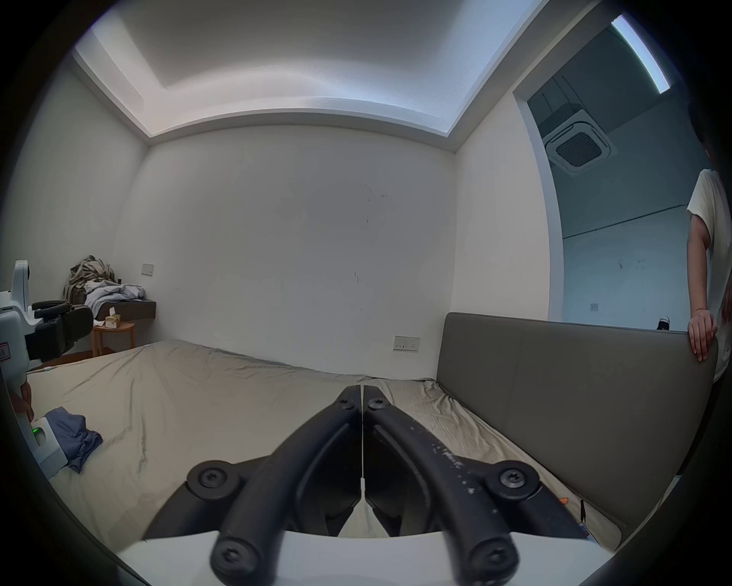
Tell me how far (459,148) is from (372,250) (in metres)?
1.208

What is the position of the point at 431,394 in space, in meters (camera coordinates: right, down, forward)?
(0.391, 0.603, 1.168)

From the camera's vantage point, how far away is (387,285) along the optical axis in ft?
4.695

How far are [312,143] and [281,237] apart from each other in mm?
819

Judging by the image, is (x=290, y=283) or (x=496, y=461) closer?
(x=496, y=461)

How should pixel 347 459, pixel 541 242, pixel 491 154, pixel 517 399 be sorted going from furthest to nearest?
pixel 491 154 > pixel 541 242 > pixel 517 399 > pixel 347 459

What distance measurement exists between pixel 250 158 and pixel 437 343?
202.8 centimetres

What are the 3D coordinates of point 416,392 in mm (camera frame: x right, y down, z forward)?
(304, 591, 1197)

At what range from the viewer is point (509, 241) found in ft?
2.985

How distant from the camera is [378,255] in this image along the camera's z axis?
1431 mm

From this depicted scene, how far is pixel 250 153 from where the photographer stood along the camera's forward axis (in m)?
1.348

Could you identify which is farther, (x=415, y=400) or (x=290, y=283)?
(x=290, y=283)

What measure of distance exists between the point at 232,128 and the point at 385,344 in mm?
2284

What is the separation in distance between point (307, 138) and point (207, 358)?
5.773 feet

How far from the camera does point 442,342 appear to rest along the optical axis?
1.407m

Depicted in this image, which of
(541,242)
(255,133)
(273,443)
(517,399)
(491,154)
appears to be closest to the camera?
(273,443)

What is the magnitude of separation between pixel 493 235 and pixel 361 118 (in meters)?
1.307

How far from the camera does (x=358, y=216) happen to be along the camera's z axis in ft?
4.679

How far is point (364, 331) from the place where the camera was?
1.403 metres

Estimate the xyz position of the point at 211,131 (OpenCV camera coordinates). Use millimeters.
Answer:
(-1461, -1533, 1301)

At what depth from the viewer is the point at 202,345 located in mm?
1264

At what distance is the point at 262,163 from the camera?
1.358 m

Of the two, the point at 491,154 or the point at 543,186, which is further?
the point at 491,154
